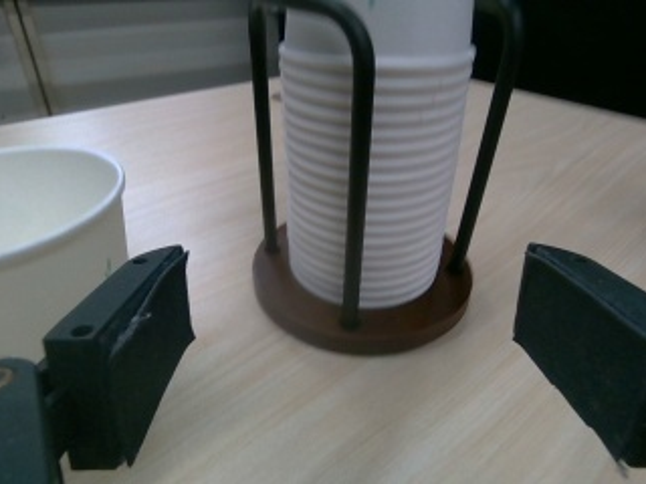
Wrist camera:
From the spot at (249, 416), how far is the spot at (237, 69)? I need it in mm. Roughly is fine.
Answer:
Roughly 1784 millimeters.
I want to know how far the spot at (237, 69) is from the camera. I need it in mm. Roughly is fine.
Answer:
Roughly 1741 millimeters.
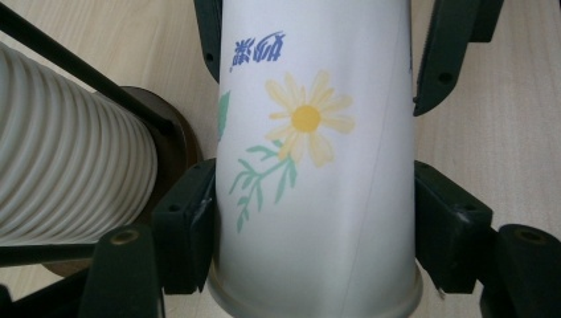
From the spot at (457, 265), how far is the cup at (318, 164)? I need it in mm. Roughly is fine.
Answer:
Roughly 37 millimeters.
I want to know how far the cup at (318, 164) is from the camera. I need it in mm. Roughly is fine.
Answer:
Roughly 55 millimeters.
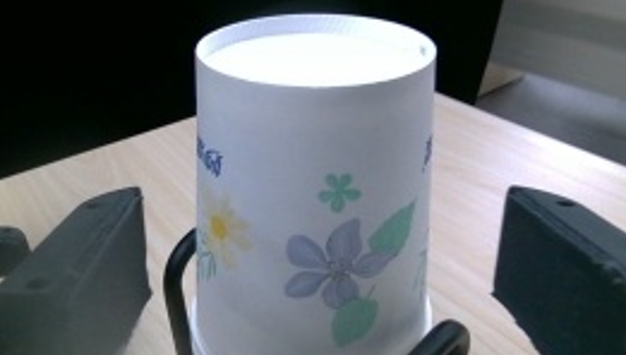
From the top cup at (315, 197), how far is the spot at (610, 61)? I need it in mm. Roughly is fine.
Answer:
Roughly 1572 millimeters.
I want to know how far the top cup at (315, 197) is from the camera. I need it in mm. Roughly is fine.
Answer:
Roughly 106 millimeters.
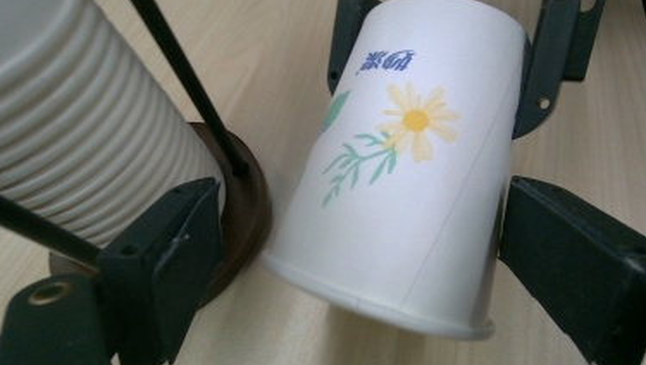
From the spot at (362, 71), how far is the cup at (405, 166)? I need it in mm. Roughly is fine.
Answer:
Roughly 30 millimeters.
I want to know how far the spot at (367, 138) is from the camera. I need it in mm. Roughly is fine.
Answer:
Roughly 89 millimeters.
